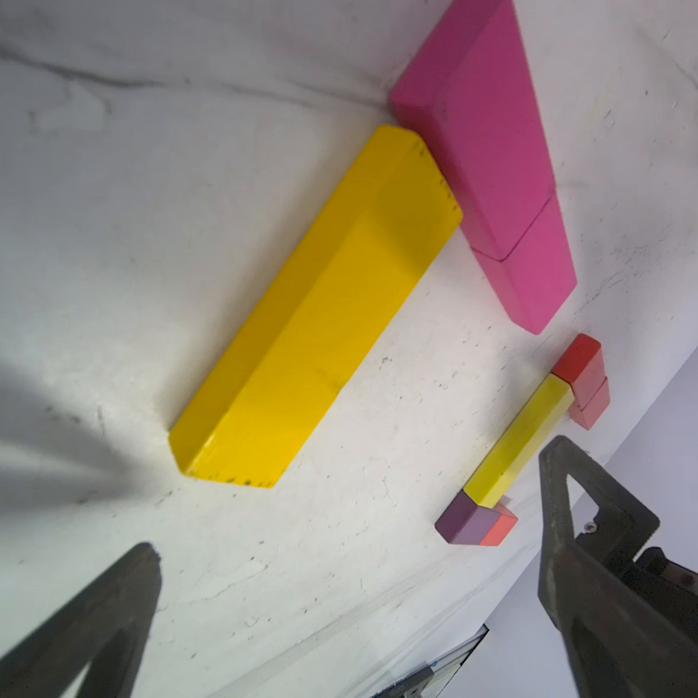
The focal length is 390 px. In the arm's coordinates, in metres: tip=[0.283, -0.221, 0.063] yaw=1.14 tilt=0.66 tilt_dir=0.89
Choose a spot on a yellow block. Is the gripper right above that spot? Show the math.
Yellow block: pixel (385, 224)
Going straight down, the gripper lands at: (275, 445)
Gap right in the picture: about 0.030 m
Gap up in the picture: about 0.064 m
Picture right, in the arm's axes = (cos(yaw), sin(yaw)) = (cos(1.14), sin(1.14)) = (0.418, 0.909)
Picture up, in the arm's axes = (-sin(yaw), cos(yaw)) = (-0.909, 0.418)
Move = gap right * picture right + gap up * picture up = 0.030 * (0.418, 0.909) + 0.064 * (-0.909, 0.418) = (-0.046, 0.054) m
Goal = tip + move = (0.283, -0.221) + (-0.046, 0.054) = (0.237, -0.167) m
Length of the move = sqrt((-0.046)^2 + 0.054^2) = 0.071 m
Lined up (within 0.02 m)? 0.071 >= 0.02, so no
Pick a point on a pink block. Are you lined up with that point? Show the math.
Pink block: pixel (463, 95)
Going straight down, the gripper lands at: (275, 445)
Gap right in the picture: about 0.050 m
Gap up in the picture: about 0.088 m
Picture right, in the arm's axes = (cos(yaw), sin(yaw)) = (cos(1.14), sin(1.14)) = (0.418, 0.909)
Picture up, in the arm's axes = (-sin(yaw), cos(yaw)) = (-0.909, 0.418)
Move = gap right * picture right + gap up * picture up = 0.050 * (0.418, 0.909) + 0.088 * (-0.909, 0.418) = (-0.059, 0.082) m
Goal = tip + move = (0.283, -0.221) + (-0.059, 0.082) = (0.224, -0.139) m
Length of the move = sqrt((-0.059)^2 + 0.082^2) = 0.101 m
Lined up (within 0.02 m)? 0.101 >= 0.02, so no
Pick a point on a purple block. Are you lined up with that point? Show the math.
Purple block: pixel (467, 522)
Going straight down, the gripper lands at: (275, 445)
Gap right in the picture: about 0.106 m
Gap up in the picture: about -0.127 m
Picture right, in the arm's axes = (cos(yaw), sin(yaw)) = (cos(1.14), sin(1.14)) = (0.418, 0.909)
Picture up, in the arm's axes = (-sin(yaw), cos(yaw)) = (-0.909, 0.418)
Move = gap right * picture right + gap up * picture up = 0.106 * (0.418, 0.909) + (-0.127) * (-0.909, 0.418) = (0.160, 0.043) m
Goal = tip + move = (0.283, -0.221) + (0.160, 0.043) = (0.443, -0.178) m
Length of the move = sqrt(0.160^2 + 0.043^2) = 0.166 m
Lined up (within 0.02 m)? 0.166 >= 0.02, so no
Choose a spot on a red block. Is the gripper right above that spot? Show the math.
Red block: pixel (579, 367)
Going straight down, the gripper lands at: (275, 445)
Gap right in the picture: about 0.188 m
Gap up in the picture: about -0.053 m (measured parallel to the ground, though from here the point appears above the landing spot)
Picture right, in the arm's axes = (cos(yaw), sin(yaw)) = (cos(1.14), sin(1.14)) = (0.418, 0.909)
Picture up, in the arm's axes = (-sin(yaw), cos(yaw)) = (-0.909, 0.418)
Move = gap right * picture right + gap up * picture up = 0.188 * (0.418, 0.909) + (-0.053) * (-0.909, 0.418) = (0.127, 0.149) m
Goal = tip + move = (0.283, -0.221) + (0.127, 0.149) = (0.410, -0.072) m
Length of the move = sqrt(0.127^2 + 0.149^2) = 0.196 m
Lined up (within 0.02 m)? 0.196 >= 0.02, so no
